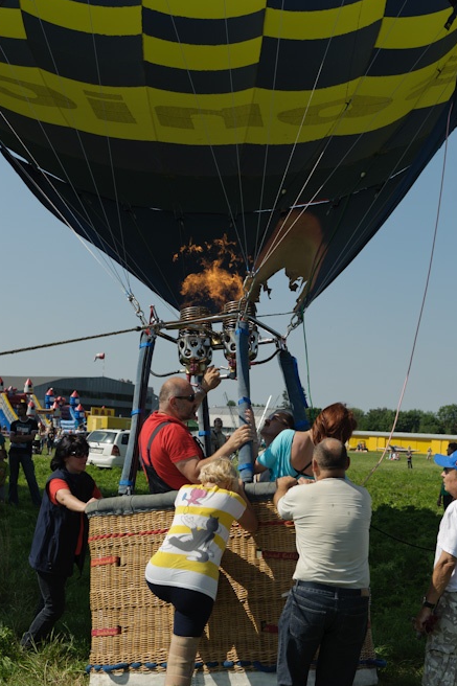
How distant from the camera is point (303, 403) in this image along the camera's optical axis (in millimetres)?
6442

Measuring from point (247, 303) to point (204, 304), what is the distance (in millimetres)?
4672

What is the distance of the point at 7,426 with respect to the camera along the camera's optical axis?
29.1 m

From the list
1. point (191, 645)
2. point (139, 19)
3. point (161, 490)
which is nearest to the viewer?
point (191, 645)

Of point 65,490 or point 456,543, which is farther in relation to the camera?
point 65,490

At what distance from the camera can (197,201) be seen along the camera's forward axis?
37.2 ft

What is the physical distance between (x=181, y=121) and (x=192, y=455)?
716 centimetres

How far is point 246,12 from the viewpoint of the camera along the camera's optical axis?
9216 mm

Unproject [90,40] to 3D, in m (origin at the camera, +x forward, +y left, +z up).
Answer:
(9.30, 1.62, 3.56)

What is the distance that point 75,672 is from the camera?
431 cm

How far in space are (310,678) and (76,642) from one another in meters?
1.64

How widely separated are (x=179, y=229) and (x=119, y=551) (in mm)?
7976

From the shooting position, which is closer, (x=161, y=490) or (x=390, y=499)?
(x=161, y=490)

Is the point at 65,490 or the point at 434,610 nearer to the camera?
the point at 434,610

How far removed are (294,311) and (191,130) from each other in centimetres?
272

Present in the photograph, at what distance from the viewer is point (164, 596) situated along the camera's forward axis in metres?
3.57

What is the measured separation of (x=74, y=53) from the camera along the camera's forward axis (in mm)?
9397

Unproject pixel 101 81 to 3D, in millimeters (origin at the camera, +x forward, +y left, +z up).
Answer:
(9727, 1555, 3220)

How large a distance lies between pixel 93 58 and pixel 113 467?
415 inches

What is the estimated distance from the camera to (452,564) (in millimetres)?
3584

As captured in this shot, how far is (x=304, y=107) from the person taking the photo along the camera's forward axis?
1002cm

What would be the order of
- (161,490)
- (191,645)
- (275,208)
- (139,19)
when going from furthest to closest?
1. (275,208)
2. (139,19)
3. (161,490)
4. (191,645)

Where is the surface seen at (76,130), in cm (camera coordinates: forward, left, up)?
(1037, 199, 279)
